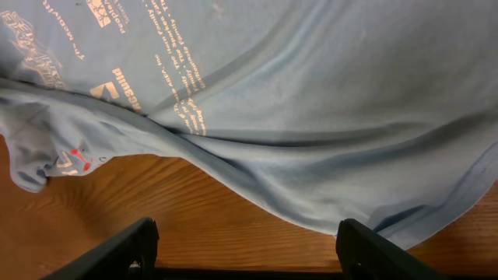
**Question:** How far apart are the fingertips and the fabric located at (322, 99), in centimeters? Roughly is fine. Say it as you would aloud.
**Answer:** fourteen centimetres

